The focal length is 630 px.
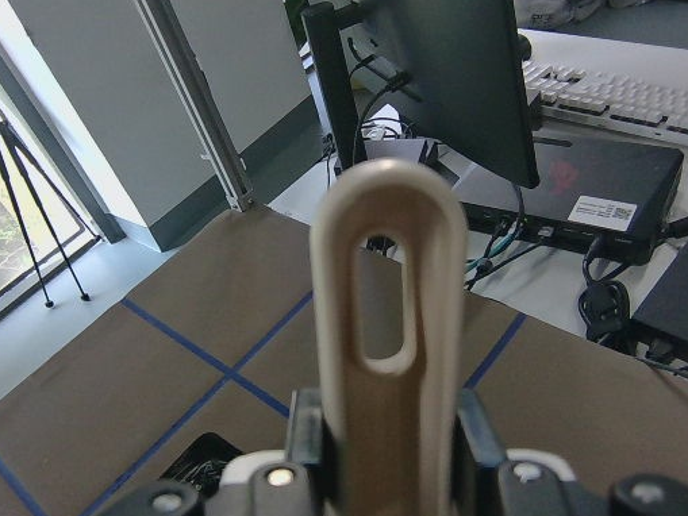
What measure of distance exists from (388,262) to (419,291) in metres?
0.65

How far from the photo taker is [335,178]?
41.02 inches

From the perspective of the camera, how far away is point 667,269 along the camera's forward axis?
0.73 metres

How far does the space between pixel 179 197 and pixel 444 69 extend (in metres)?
1.67

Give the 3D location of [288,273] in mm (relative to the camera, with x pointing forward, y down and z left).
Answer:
(817, 20, 72)

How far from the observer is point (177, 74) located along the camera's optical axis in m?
0.79

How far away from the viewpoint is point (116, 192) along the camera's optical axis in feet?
6.94

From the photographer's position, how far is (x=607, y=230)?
754 millimetres

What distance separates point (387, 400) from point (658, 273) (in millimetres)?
705

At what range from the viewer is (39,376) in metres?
0.80

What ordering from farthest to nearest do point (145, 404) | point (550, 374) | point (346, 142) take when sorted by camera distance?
point (346, 142) > point (145, 404) > point (550, 374)

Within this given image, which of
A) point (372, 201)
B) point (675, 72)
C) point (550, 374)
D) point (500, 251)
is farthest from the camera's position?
point (675, 72)

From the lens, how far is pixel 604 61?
107.0cm

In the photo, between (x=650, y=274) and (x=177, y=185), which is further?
(x=177, y=185)

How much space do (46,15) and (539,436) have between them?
169.9 cm

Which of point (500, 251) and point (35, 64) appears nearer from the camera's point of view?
point (500, 251)

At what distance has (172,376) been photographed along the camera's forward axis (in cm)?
74.1

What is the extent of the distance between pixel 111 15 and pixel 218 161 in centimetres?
120.5

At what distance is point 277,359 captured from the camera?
2.358ft

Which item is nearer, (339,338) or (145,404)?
(339,338)

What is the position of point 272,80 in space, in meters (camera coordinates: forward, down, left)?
(2.351, -0.660, 0.266)

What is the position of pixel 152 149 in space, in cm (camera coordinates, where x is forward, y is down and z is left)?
(207.5, -35.7, 63.0)

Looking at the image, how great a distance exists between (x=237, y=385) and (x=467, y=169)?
0.51 meters
